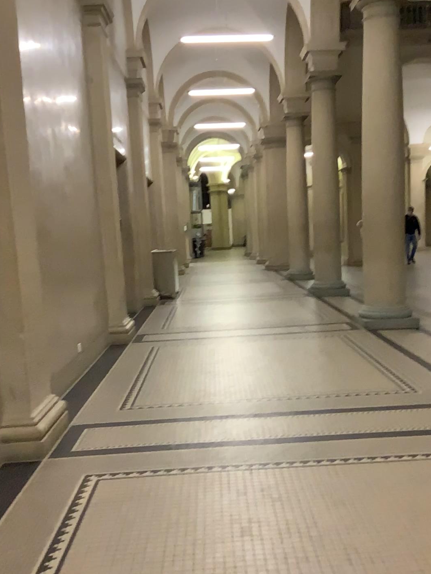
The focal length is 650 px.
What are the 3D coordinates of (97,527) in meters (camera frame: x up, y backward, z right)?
(-1.14, -3.07, -0.56)

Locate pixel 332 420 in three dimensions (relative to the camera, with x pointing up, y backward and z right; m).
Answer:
(-0.94, -4.51, 0.82)

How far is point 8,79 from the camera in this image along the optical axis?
4118 millimetres

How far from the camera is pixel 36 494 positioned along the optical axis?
3.52 metres

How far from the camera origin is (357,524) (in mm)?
2946

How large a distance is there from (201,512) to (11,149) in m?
2.48

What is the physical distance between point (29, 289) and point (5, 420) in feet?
2.78

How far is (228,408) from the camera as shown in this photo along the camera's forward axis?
4.90 metres

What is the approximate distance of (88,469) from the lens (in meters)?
3.84

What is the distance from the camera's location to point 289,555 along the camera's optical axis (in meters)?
2.70

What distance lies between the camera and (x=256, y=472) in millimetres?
3655

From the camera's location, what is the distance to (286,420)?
15.0 ft

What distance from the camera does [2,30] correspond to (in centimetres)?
409

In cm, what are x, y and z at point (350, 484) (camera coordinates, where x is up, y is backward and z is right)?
(-106, -340, 72)
